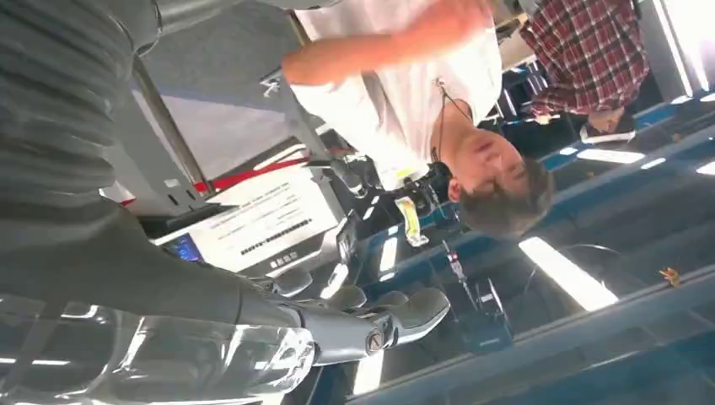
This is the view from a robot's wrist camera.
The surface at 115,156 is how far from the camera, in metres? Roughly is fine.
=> About 1.21m from the camera.
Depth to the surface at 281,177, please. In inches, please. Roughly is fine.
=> The depth is 236in.
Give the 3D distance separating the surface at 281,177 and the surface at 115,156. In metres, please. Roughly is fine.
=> I'd say 4.80m.
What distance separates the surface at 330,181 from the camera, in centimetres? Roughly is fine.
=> I'd estimate 618cm.
